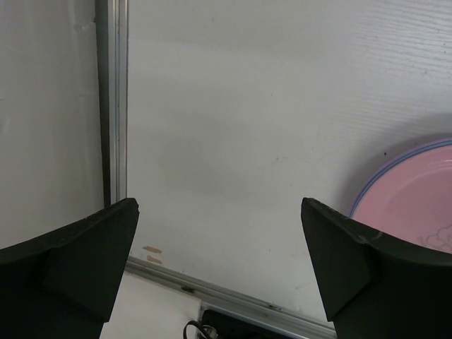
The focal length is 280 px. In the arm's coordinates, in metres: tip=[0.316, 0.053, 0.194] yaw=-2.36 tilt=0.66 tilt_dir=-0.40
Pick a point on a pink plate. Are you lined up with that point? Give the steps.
Pink plate: pixel (407, 204)
Where the gripper would land if lowered straight down: (267, 144)
Gap right in the picture: about 0.144 m
Gap up in the picture: about -0.051 m
Picture right, in the arm's axes = (cos(yaw), sin(yaw)) = (cos(-2.36), sin(-2.36)) = (-0.710, -0.704)
Picture up, in the arm's axes = (-sin(yaw), cos(yaw)) = (0.704, -0.710)
Move = gap right * picture right + gap up * picture up = 0.144 * (-0.710, -0.704) + (-0.051) * (0.704, -0.710) = (-0.138, -0.065) m
Target = tip + move = (0.316, 0.053) + (-0.138, -0.065) = (0.178, -0.012) m
Distance to move = sqrt((-0.138)^2 + (-0.065)^2) = 0.153 m
Lined up (within 0.02 m)? 0.153 >= 0.02, so no
